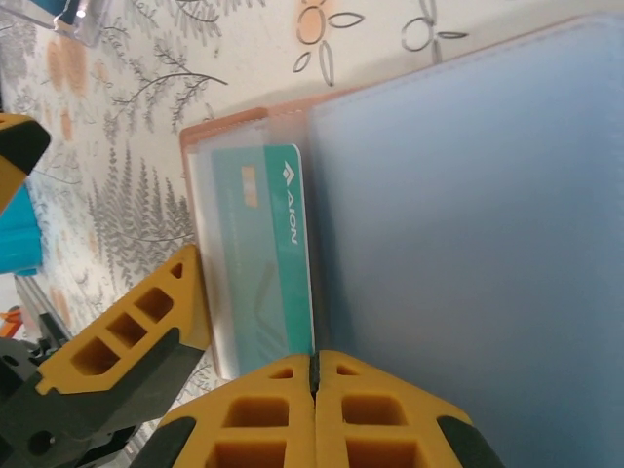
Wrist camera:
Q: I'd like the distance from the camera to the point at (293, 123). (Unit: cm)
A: about 10.6 centimeters
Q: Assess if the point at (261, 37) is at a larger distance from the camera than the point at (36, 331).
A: no
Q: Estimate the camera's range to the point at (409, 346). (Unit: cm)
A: about 9.4 centimeters
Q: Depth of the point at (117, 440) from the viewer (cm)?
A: about 14.5 centimeters
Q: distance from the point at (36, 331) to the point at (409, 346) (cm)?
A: about 62.7 centimeters
